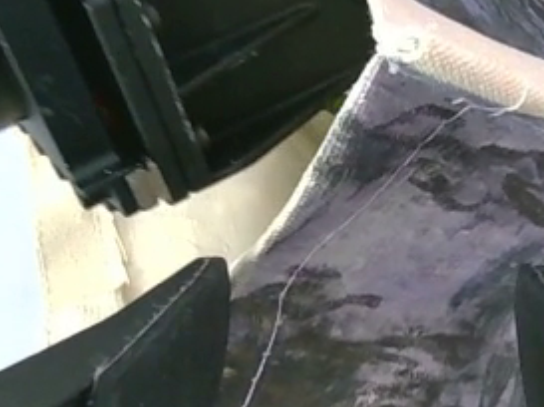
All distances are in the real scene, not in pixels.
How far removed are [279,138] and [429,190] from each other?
50 millimetres

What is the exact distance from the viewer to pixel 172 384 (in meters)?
0.113

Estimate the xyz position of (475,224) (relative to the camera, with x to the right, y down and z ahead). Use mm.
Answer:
(45, 5, 169)

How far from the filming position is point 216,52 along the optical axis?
0.596 ft

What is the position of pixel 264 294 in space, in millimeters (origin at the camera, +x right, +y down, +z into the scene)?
(-1, 19, 164)

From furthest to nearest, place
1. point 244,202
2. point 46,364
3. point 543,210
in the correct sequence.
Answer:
point 244,202
point 543,210
point 46,364

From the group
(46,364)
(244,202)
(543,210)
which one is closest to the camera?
(46,364)

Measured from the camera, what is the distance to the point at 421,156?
14.6cm

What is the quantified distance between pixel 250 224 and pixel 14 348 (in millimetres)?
418

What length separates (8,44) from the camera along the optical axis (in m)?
0.148

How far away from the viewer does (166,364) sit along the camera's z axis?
0.110m

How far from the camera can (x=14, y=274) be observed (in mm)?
601

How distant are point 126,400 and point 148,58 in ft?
0.276

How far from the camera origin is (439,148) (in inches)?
5.73

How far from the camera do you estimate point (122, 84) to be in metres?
0.161

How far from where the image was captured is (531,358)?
0.438ft

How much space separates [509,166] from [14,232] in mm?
484

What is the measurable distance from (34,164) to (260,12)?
13.6 centimetres

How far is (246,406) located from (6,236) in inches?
17.34

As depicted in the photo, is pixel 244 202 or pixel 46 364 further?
pixel 244 202

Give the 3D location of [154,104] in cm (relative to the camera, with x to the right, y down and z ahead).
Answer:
(-2.4, -2.0, 16.5)
